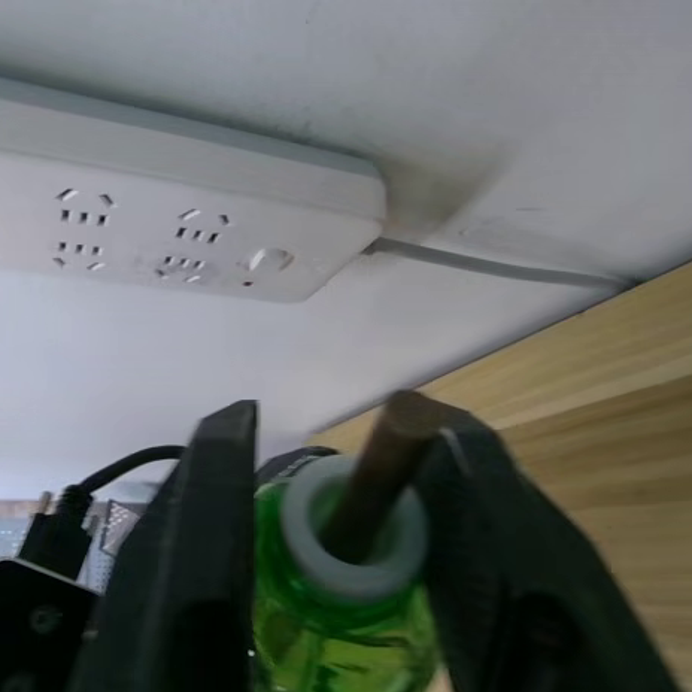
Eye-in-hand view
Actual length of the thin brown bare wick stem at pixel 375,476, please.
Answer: Best guess, 2.5 centimeters.
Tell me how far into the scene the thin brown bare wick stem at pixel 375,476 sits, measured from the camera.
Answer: I'd estimate 7.4 centimeters.
